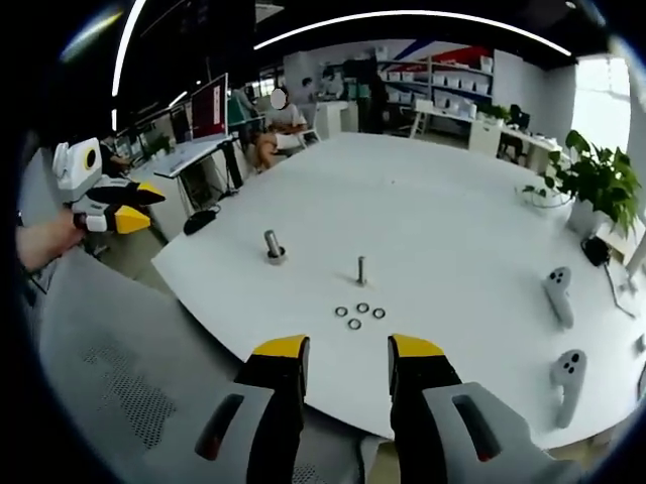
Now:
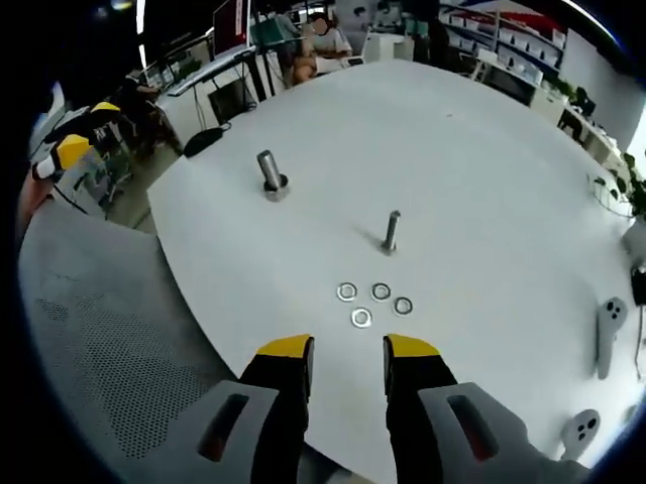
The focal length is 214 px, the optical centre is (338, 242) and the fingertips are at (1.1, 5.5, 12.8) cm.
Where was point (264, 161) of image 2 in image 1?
[270, 238]
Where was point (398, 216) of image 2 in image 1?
[363, 259]
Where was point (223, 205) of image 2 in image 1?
[235, 271]
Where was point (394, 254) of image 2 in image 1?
[366, 286]
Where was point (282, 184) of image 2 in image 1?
[281, 252]
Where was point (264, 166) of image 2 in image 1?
[269, 241]
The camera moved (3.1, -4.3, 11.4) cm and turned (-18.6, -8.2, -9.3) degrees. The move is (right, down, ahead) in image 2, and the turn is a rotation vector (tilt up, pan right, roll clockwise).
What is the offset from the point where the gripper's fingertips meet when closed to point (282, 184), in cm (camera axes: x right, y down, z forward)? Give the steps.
In image 1: (281, 252)
Lens distortion: small
Without the rotation = (281, 252) rotated by (18.6, 8.2, 9.3) degrees = (316, 175)
Shift in x = 316 - 282 = 34 px
Pixels from centre = 316 - 338 = -22 px
Depth = (focal length * move right - pixels from centre * move ahead) / shift = (214 * 3.1 - (-22) * 11.4) / 34 = (663.4 - (-250.8)) / 34 = 914.2 / 34 = 26.9 cm
Right of the camera ≈ -7.5 cm
Down from the camera ≈ -7.8 cm
Offset = (right, down, depth) - fingertips = (-7.5, -7.8, 26.9) - (1.1, 5.5, 12.8) = (-8.6, -13.3, 14.1) cm
If I closed now, would that point be between the fingertips? no
